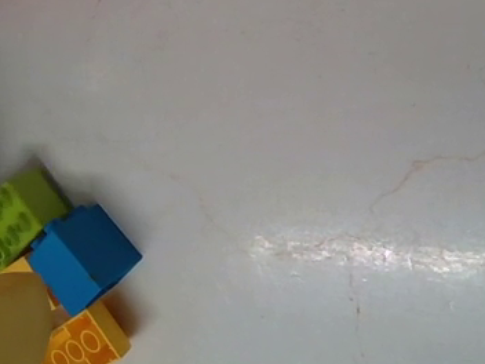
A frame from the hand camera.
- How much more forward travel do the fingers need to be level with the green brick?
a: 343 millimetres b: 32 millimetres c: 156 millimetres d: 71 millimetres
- c
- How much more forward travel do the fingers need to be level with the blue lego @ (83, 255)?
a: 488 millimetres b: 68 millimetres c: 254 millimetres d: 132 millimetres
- d
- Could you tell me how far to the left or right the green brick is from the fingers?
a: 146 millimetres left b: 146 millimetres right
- a
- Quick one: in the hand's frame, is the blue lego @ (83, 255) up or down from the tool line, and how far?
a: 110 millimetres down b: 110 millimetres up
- a
